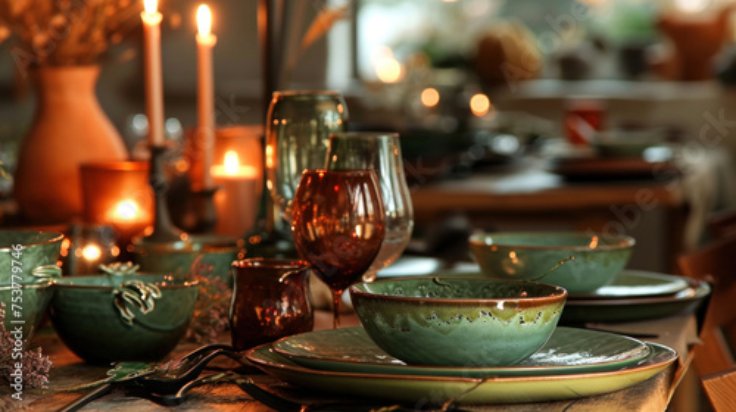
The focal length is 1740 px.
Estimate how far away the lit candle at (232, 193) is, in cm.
220.5
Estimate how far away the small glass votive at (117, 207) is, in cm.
209.4
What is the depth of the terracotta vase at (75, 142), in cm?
227.9
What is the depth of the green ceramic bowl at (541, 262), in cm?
175.7
